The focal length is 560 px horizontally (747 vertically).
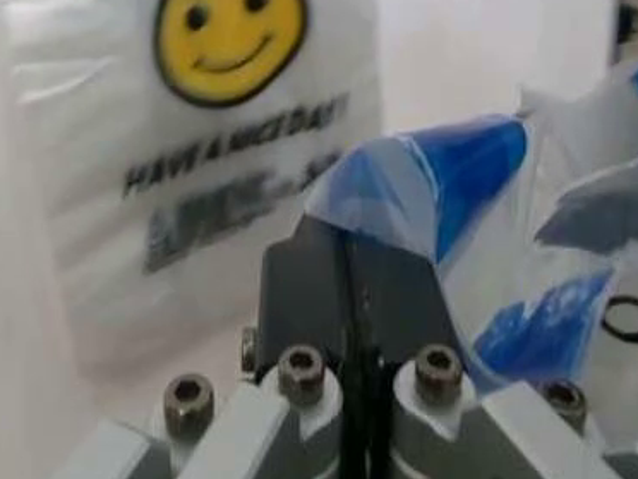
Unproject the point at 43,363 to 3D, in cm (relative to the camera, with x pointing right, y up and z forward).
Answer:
(-21.3, -7.2, 41.7)

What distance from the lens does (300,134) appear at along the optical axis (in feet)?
1.54

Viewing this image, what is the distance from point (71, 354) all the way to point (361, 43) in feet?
1.02

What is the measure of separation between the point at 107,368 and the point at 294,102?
8.71 inches

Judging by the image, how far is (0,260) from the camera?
383 mm

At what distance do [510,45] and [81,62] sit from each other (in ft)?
1.46

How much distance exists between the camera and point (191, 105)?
16.00 inches

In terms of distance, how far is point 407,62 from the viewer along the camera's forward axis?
1.763ft

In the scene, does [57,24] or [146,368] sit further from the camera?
[146,368]

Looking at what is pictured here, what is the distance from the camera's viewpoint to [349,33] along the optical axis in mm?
476

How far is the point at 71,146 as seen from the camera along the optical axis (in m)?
0.37

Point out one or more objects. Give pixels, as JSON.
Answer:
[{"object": "blue-printed bag", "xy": [546, 224]}]

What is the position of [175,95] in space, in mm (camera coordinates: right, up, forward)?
(-105, 79, 398)

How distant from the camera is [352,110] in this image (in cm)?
49.6

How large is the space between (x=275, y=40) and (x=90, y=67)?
0.14 meters

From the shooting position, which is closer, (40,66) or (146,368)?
(40,66)

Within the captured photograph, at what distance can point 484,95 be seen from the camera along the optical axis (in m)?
0.60
